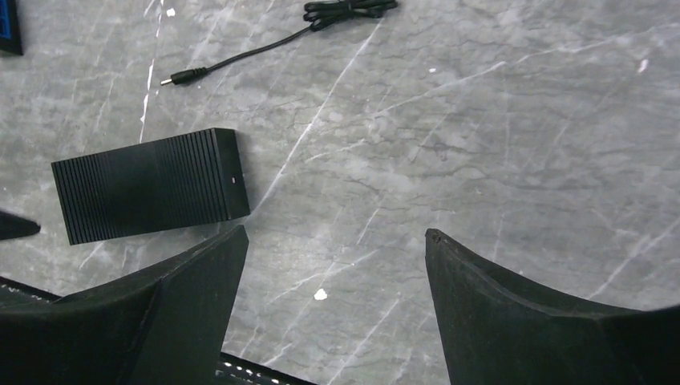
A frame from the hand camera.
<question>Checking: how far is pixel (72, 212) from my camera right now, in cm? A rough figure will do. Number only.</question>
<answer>26</answer>
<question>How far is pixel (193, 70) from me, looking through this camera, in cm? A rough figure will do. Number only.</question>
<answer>26</answer>
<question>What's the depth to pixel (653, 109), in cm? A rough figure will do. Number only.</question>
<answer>22</answer>
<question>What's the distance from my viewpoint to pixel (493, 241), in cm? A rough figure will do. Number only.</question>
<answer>24</answer>
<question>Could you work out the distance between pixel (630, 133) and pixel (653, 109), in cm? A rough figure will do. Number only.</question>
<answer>2</answer>
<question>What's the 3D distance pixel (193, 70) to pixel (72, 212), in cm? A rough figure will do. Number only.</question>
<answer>14</answer>
